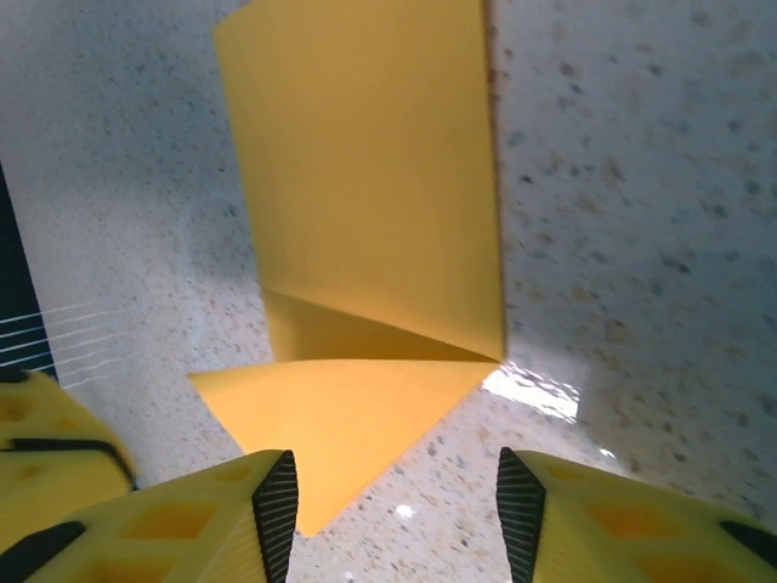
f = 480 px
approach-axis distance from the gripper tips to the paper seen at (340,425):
5.4 centimeters
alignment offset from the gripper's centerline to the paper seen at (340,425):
left: 1.8 centimeters, down: 3.6 centimeters
